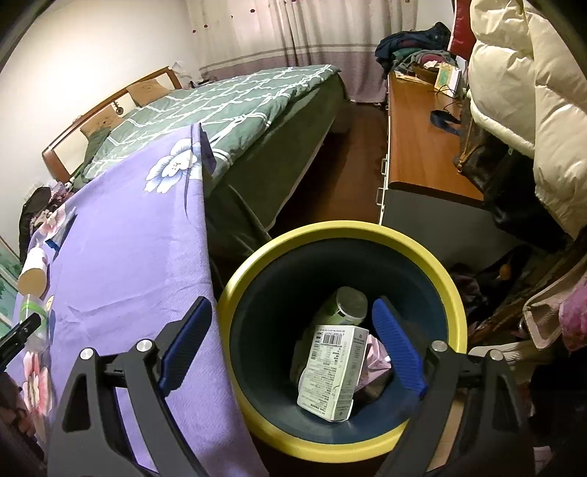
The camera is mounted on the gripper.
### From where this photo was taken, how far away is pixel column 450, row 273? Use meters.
approx. 0.550 meters

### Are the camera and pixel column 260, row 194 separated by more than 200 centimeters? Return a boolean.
false

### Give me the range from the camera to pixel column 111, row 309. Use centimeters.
approx. 16.2 centimeters

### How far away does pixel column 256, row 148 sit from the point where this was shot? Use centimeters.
approx. 75.6 centimeters

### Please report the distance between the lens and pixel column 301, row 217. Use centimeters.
approx. 128.1 centimeters

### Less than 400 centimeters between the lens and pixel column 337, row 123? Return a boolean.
true

